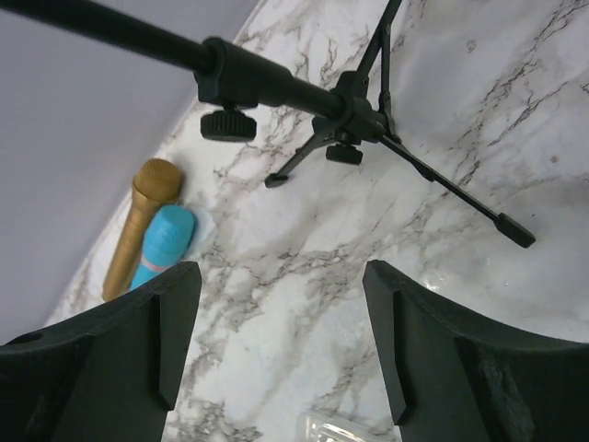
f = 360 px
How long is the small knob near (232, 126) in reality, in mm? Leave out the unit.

21

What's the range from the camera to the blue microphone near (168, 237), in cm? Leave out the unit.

37.0

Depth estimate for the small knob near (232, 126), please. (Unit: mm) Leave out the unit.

138

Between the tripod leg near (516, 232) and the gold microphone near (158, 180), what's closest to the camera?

tripod leg

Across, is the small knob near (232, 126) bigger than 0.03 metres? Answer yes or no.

no

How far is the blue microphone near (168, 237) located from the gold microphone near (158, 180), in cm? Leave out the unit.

6.1

